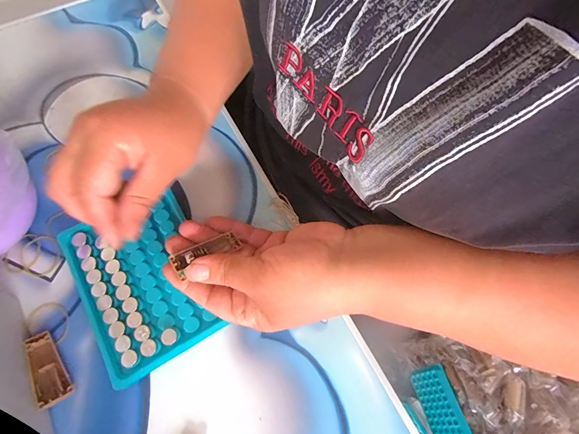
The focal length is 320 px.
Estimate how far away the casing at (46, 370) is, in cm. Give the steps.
Edge pixels: (29, 337), (58, 401)
Real size ≈ 5.1 cm
Apparent size = sqrt((58 - 29)^2 + (401 - 337)^2) = 70 px
Depth = focal length * real size / apparent size = 320 * 5.1 / 70 = 23.3 cm
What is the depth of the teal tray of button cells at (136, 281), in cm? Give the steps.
Edge pixels: (79, 223), (138, 381)
Real size ≈ 13.4 cm
Apparent size = sqrt((138 - 79)^2 + (381 - 223)^2) = 169 px
Depth = focal length * real size / apparent size = 320 * 13.4 / 169 = 25.4 cm
